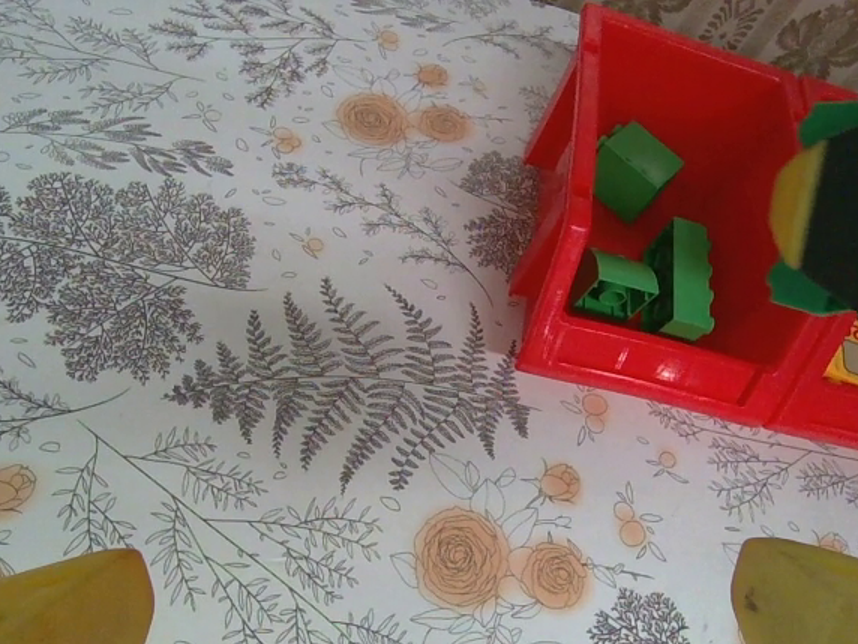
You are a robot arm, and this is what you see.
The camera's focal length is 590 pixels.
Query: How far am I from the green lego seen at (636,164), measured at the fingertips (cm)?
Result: 28.0 cm
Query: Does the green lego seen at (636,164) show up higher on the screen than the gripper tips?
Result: yes
